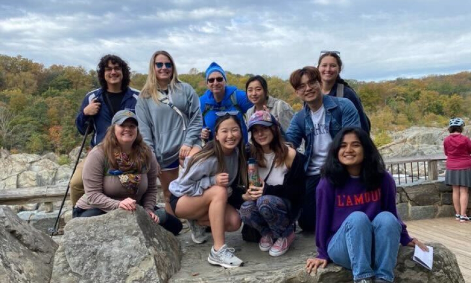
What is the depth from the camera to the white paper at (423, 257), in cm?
237.3
